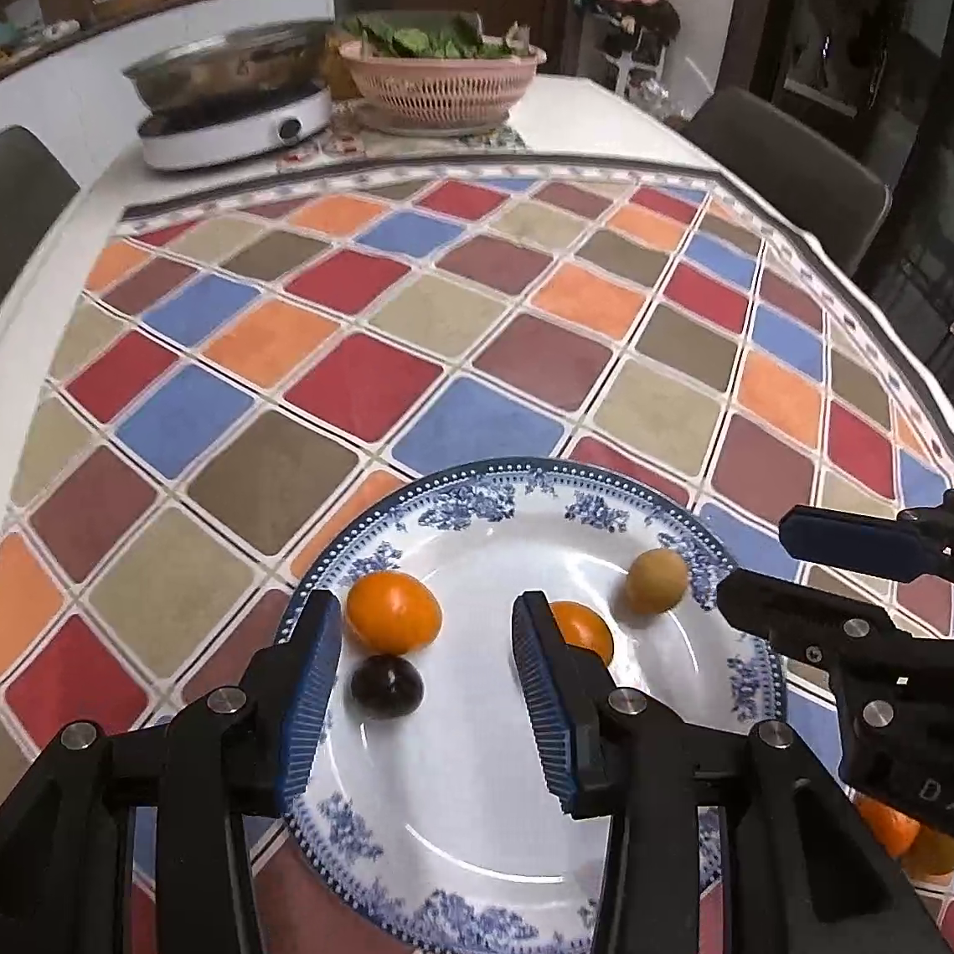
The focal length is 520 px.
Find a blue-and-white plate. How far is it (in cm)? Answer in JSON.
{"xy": [430, 818], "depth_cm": 16.3}
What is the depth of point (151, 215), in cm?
42.7
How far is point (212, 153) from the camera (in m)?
0.449
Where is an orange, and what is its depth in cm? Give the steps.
Position in the image: (392, 610)
Edge pixels: (377, 571), (407, 651)
Span in pixels = sqrt((407 - 377)^2 + (651 - 571)^2) = 85 px
True span: about 3.2 cm
Distance from the camera = focal length * true span / span in pixels = 520 * 3.2 / 85 = 19.6 cm
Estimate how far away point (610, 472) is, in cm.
23.6
